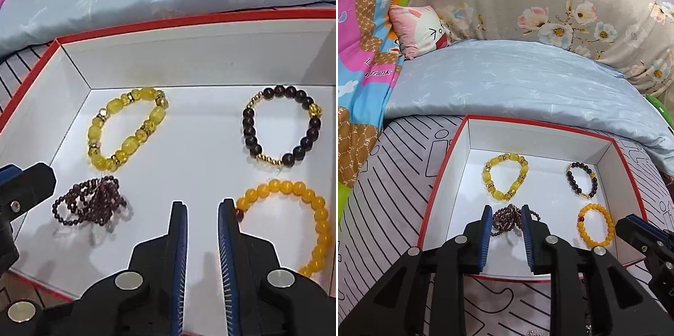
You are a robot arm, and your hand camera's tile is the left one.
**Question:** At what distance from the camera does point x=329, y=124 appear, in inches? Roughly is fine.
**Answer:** 8 inches

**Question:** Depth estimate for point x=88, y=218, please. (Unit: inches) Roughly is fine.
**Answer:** 9 inches

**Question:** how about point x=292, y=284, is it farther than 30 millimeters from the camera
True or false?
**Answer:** true

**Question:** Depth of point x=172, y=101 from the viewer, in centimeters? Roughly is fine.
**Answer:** 27 centimeters

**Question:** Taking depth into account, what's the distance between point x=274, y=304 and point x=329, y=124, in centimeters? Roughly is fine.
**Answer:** 17 centimeters

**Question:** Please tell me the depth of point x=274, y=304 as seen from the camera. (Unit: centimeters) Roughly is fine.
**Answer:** 7 centimeters

